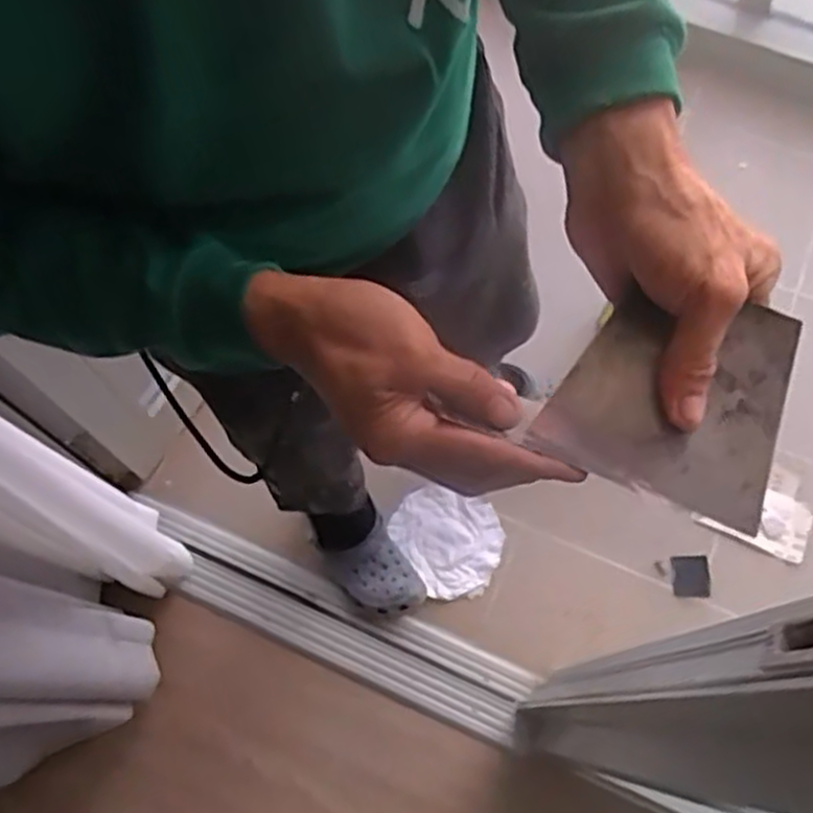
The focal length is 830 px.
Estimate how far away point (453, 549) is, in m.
1.351
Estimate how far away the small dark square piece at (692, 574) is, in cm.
134.8
